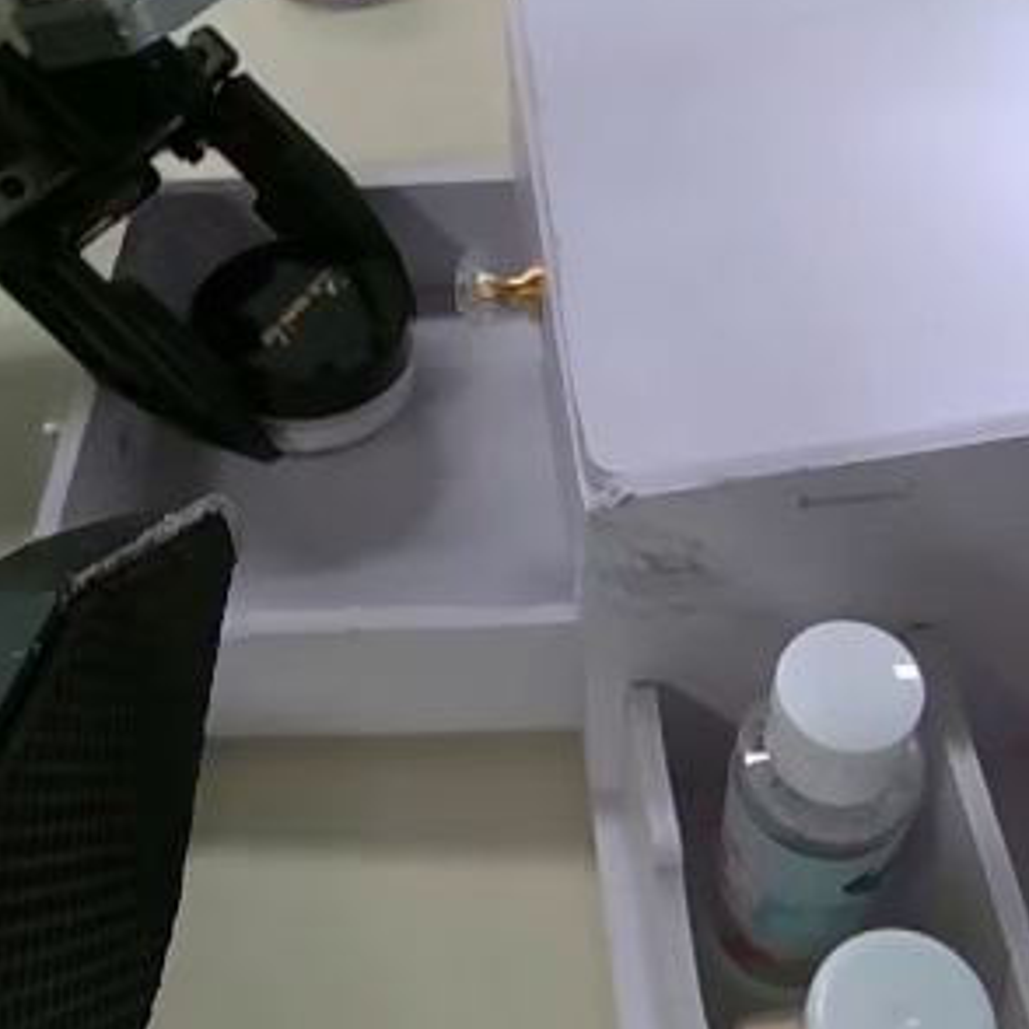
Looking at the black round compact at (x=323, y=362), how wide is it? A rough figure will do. Close to 4 cm.
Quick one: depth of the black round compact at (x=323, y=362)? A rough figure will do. I'd estimate 34 cm.
